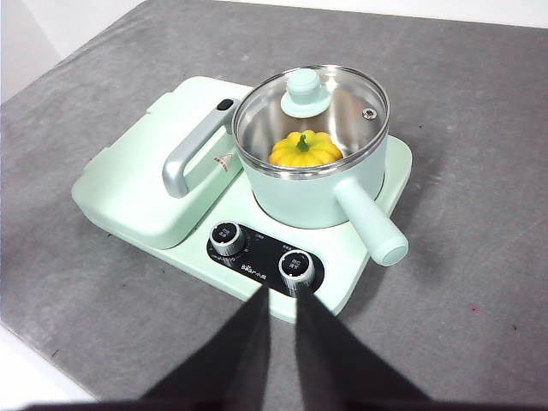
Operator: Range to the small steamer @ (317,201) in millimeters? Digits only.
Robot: 366
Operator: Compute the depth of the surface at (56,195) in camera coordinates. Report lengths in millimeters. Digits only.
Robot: 592
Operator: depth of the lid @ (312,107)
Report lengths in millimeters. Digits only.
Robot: 350
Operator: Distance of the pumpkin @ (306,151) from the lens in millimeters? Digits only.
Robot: 395
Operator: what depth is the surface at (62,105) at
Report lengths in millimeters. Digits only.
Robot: 749
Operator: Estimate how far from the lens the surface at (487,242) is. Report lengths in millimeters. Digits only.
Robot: 421
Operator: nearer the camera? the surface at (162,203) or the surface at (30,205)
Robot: surface at (162,203)
